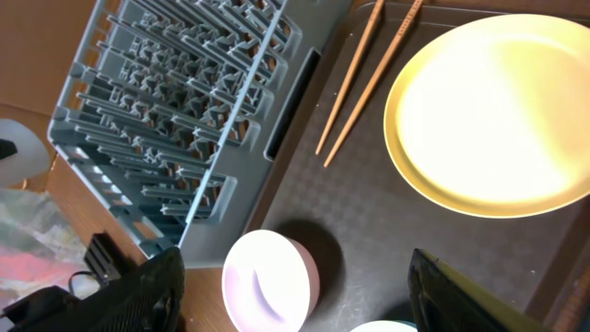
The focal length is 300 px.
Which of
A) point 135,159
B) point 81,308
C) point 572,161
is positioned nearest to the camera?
point 81,308

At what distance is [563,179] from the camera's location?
238mm

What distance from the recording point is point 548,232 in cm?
24.2

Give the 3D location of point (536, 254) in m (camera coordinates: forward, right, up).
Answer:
(0.244, 0.201, -0.074)

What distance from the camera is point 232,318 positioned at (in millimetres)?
337

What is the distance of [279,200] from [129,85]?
0.43 meters

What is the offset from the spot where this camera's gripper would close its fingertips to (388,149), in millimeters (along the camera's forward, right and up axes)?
(212, 99, 50)

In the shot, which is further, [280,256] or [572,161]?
[280,256]

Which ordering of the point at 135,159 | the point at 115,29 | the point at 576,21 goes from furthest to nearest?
1. the point at 115,29
2. the point at 135,159
3. the point at 576,21

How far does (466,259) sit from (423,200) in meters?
0.06

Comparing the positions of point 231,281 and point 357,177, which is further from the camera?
point 231,281

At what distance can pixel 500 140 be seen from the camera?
0.27m

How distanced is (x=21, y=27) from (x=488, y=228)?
94.1 centimetres

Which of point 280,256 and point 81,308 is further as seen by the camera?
point 280,256

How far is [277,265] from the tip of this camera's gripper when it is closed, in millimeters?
283

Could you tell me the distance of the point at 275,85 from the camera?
0.35 metres

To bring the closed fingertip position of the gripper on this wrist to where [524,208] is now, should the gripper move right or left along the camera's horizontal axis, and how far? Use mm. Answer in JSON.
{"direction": "right", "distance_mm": 190}

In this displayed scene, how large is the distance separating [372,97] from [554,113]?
163 mm

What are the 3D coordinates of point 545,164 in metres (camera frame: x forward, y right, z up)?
(0.249, 0.213, 0.000)

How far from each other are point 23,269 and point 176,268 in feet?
3.58

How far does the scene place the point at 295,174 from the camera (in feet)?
1.25

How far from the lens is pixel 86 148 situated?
0.60m

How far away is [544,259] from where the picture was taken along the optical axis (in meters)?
0.24

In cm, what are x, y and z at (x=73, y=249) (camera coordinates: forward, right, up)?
(93.7, -69.3, -26.8)

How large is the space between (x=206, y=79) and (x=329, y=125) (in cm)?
24.2

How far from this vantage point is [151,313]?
8.7cm

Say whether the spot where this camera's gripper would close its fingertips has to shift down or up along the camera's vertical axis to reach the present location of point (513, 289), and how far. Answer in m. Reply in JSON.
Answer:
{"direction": "down", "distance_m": 0.069}
